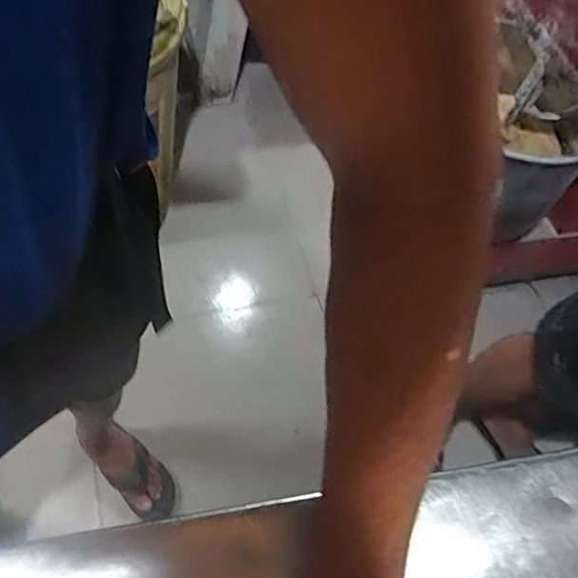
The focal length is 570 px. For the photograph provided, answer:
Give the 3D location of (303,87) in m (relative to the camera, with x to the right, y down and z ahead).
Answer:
(0.004, -0.073, 0.216)

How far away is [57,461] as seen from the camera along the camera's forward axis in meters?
1.074

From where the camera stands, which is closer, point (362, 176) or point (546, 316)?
point (362, 176)

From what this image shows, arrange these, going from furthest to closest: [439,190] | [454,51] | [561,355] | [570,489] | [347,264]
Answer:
[561,355] → [570,489] → [347,264] → [439,190] → [454,51]

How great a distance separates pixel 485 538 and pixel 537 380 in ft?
1.756

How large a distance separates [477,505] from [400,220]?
0.244 meters

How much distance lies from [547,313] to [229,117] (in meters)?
1.118

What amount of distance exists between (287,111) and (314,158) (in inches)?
6.20

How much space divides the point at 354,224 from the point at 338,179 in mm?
21

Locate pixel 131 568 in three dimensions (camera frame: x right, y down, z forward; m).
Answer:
(-0.101, 0.179, 0.342)

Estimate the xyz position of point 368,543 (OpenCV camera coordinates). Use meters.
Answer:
(0.038, 0.127, 0.279)

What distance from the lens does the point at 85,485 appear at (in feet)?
3.478

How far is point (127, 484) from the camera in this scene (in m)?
0.991

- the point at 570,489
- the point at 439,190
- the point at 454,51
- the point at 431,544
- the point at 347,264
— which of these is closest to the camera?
the point at 454,51

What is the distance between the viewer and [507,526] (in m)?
0.384

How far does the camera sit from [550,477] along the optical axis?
41.2 centimetres

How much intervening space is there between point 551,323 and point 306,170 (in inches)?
35.73

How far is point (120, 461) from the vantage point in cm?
100.4

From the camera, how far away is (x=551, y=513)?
39.7 cm

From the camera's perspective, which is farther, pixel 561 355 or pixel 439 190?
pixel 561 355

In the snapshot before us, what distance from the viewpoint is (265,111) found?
1.637m

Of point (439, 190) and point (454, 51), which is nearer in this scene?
point (454, 51)

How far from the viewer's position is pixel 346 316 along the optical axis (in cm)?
27.5
